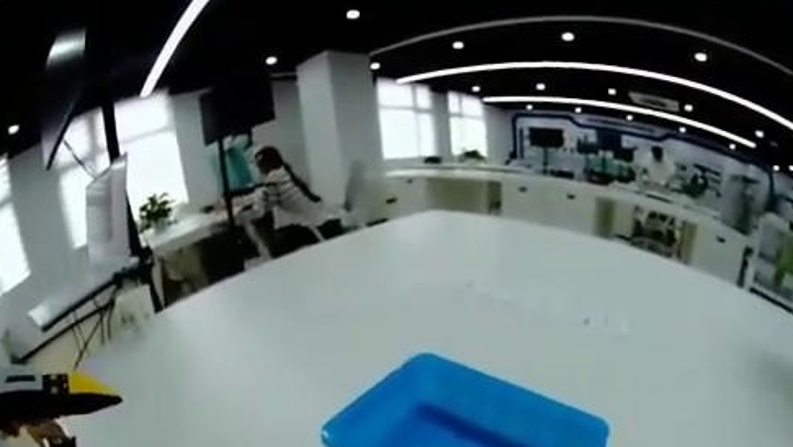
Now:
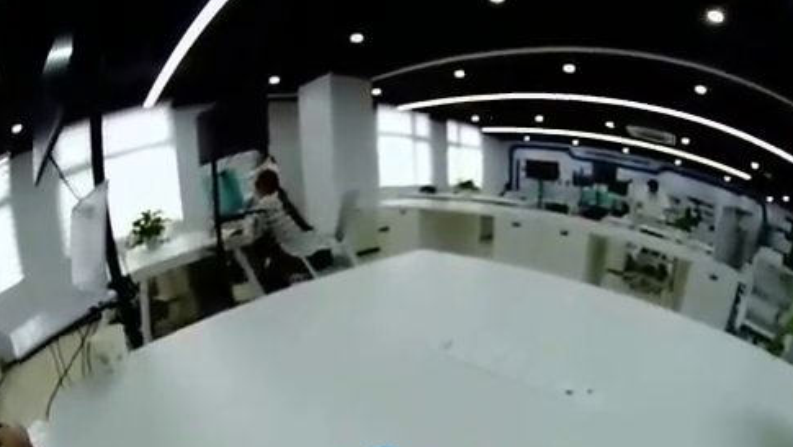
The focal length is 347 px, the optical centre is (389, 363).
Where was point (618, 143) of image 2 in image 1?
[622, 110]
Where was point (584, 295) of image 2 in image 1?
[597, 247]
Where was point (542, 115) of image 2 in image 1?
[543, 83]
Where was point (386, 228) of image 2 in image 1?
[393, 199]
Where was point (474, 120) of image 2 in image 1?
[475, 90]
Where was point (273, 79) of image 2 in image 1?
[270, 59]
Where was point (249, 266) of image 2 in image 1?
[260, 240]
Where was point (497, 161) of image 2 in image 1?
[501, 130]
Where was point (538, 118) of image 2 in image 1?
[540, 87]
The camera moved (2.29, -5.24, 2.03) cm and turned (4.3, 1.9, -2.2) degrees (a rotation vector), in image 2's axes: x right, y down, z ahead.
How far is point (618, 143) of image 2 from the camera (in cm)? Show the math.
Same point in image 1: (622, 110)
Lens distortion: too large to triangulate
Depth ≈ 382.8 cm
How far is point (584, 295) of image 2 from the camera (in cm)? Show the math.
Same point in image 1: (597, 247)
Lens distortion: too large to triangulate
Depth ≈ 73.8 cm
